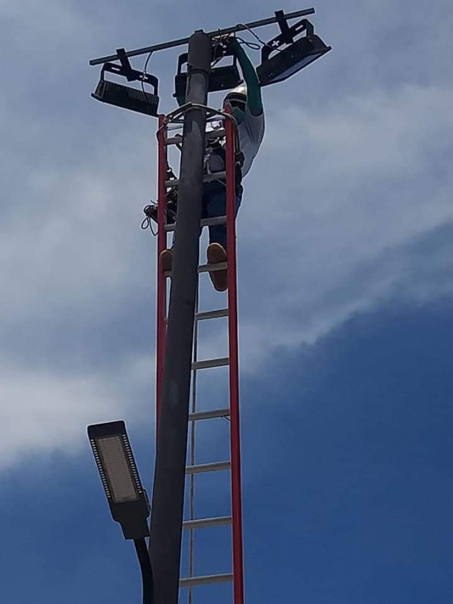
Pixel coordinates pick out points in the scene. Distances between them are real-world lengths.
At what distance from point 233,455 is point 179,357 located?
773 mm

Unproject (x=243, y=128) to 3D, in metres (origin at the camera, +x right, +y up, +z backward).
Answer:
(0.15, 1.46, -9.45)

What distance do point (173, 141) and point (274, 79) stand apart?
1.50 m

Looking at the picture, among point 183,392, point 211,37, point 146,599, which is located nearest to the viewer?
point 146,599

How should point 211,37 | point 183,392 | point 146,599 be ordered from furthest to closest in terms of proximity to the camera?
point 211,37 > point 183,392 > point 146,599

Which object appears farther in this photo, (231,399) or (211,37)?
(211,37)

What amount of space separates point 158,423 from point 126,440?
1.51 metres

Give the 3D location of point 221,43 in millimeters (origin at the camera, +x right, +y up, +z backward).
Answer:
(-41, 2015, -8758)

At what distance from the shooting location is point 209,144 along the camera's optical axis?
880cm

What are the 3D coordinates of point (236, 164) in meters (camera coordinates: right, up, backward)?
(0.08, 1.03, -8.40)

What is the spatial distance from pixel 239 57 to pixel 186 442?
148 inches

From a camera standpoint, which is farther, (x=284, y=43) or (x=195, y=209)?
(x=284, y=43)

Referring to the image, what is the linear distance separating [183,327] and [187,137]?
1442mm

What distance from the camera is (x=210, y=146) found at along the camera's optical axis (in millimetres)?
8789

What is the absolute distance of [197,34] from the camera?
26.5 feet

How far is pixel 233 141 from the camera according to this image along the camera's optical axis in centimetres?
802

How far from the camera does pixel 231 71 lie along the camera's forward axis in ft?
28.5

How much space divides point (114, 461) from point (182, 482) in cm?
134

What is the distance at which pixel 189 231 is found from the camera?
6.82 metres

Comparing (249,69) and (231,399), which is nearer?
(231,399)

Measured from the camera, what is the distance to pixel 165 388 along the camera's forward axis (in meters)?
6.32

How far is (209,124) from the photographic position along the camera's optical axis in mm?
8844

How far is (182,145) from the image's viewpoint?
733 cm
